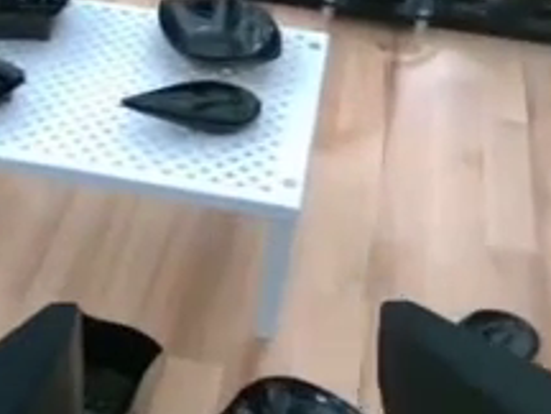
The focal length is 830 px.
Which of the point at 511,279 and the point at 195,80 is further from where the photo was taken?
the point at 511,279

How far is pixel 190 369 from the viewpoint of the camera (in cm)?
57.3

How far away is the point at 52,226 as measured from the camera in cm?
65.9

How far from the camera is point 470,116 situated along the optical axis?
0.850 meters

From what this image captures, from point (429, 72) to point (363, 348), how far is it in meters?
0.390

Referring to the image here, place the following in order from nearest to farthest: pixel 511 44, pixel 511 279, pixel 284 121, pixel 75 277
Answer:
pixel 284 121, pixel 75 277, pixel 511 279, pixel 511 44

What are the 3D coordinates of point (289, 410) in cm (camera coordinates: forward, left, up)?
(53.1, -0.7, -12.9)

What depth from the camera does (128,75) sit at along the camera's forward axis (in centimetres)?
59.3

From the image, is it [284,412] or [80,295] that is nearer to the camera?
[284,412]

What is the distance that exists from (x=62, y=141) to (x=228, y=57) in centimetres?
13.5

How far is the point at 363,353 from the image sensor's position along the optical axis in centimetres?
60.6

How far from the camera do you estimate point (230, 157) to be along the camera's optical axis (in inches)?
21.21

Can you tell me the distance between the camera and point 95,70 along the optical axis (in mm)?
594

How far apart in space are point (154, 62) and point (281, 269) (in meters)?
0.184

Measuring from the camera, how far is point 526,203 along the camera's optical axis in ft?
2.482

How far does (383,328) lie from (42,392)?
47 mm

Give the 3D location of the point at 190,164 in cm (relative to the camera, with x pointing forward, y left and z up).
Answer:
(52.8, 5.6, 2.7)

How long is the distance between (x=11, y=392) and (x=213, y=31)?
0.546 meters

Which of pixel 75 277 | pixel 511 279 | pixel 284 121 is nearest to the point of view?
pixel 284 121

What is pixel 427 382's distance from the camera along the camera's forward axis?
93mm

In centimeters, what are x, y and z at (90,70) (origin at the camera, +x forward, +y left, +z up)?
(59.3, 13.6, 10.0)

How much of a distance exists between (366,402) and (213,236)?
18.5cm
